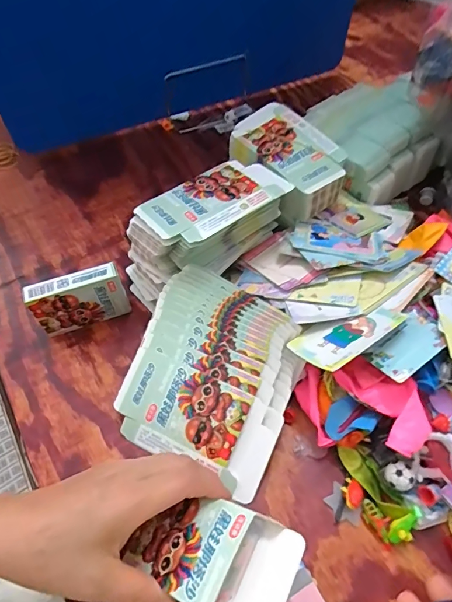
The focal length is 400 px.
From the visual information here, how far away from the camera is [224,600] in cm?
25.8

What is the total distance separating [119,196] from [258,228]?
9.71 inches

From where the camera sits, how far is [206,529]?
0.910 ft

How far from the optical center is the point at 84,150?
0.650 meters

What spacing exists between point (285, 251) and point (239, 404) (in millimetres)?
168

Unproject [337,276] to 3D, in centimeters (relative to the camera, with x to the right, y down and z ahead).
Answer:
(11.0, -2.4, 39.9)

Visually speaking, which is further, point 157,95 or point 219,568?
point 157,95

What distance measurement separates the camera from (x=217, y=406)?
13.97 inches

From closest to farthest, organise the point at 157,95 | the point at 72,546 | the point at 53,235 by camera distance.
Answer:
1. the point at 72,546
2. the point at 53,235
3. the point at 157,95

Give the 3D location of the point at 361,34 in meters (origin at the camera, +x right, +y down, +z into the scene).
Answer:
(0.295, -0.583, 0.881)

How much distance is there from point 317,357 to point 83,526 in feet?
0.681

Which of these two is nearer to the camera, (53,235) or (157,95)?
(53,235)

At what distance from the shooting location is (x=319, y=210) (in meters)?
0.469

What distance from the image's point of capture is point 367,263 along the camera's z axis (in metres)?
0.400

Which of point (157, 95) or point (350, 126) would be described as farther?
point (157, 95)

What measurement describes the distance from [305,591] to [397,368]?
0.586 ft

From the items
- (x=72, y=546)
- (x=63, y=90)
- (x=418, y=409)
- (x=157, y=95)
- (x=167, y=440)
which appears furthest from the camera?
(x=157, y=95)

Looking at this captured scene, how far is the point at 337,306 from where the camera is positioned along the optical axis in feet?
1.212

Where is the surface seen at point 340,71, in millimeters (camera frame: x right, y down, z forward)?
(221, -443, 779)

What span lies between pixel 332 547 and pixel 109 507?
0.584ft

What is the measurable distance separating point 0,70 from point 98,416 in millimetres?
355

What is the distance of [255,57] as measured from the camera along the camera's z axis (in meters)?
0.677

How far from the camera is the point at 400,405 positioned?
0.324 meters
